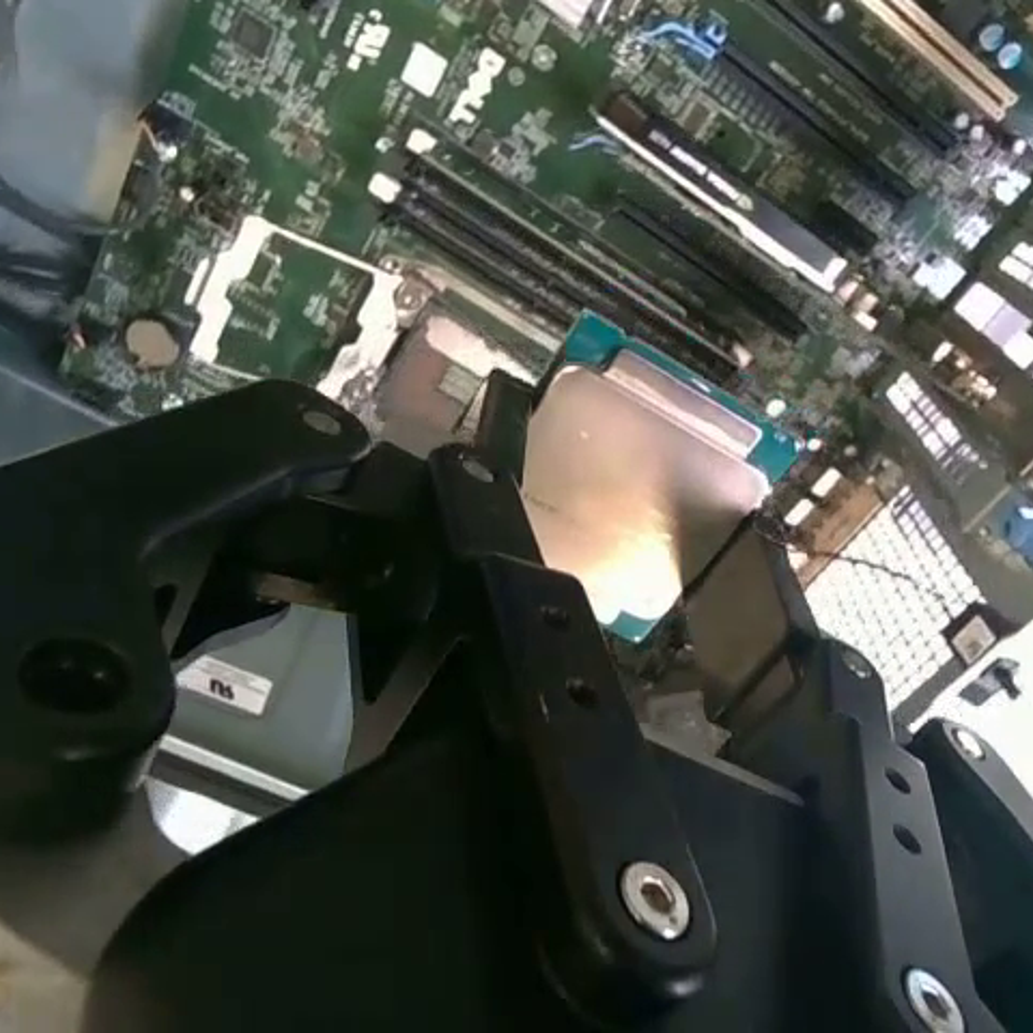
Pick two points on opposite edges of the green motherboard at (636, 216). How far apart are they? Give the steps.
Actual size ≈ 33.2 cm
Edge pixels: (119, 216), (995, 216)
Size in pixels = 995 - 119 = 876 px
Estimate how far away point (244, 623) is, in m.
0.10
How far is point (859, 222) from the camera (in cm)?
31.8
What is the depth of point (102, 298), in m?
0.34
